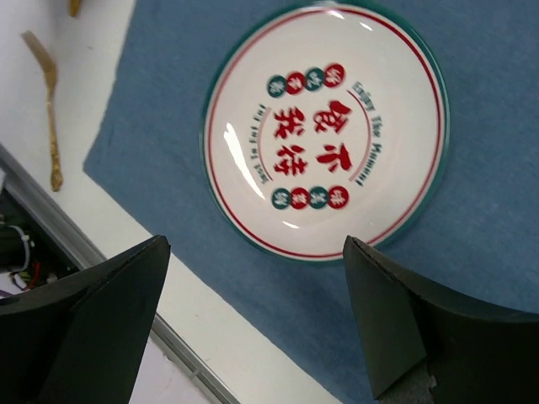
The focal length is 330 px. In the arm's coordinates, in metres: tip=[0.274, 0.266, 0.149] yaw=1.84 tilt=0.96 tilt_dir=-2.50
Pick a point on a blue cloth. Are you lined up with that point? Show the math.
Blue cloth: pixel (474, 239)
Spot straight below the gripper: (336, 226)
Gap right in the picture ≈ 0.094 m
Gap up in the picture ≈ -0.006 m
Picture right, in the arm's axes = (cos(yaw), sin(yaw)) = (cos(1.84), sin(1.84)) = (-0.266, 0.964)
Picture up, in the arm's axes = (-sin(yaw), cos(yaw)) = (-0.964, -0.266)
Move = gap right * picture right + gap up * picture up = 0.094 * (-0.266, 0.964) + (-0.006) * (-0.964, -0.266) = (-0.019, 0.092) m
New position = tip + move = (0.274, 0.266) + (-0.019, 0.092) = (0.255, 0.358) m
Length of the move = sqrt((-0.019)^2 + 0.092^2) = 0.094 m
Lined up (within 0.02 m)? 0.094 >= 0.02, so no
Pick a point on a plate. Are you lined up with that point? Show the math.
Plate: pixel (326, 130)
Spot straight below the gripper: (336, 226)
Gap right in the picture ≈ -0.008 m
Gap up in the picture ≈ 0.075 m
Picture right, in the arm's axes = (cos(yaw), sin(yaw)) = (cos(1.84), sin(1.84)) = (-0.266, 0.964)
Picture up, in the arm's axes = (-sin(yaw), cos(yaw)) = (-0.964, -0.266)
Move = gap right * picture right + gap up * picture up = -0.008 * (-0.266, 0.964) + 0.075 * (-0.964, -0.266) = (-0.070, -0.028) m
New position = tip + move = (0.274, 0.266) + (-0.070, -0.028) = (0.204, 0.238) m
Length of the move = sqrt((-0.070)^2 + (-0.028)^2) = 0.075 m
Lined up (within 0.02 m)? 0.075 >= 0.02, so no
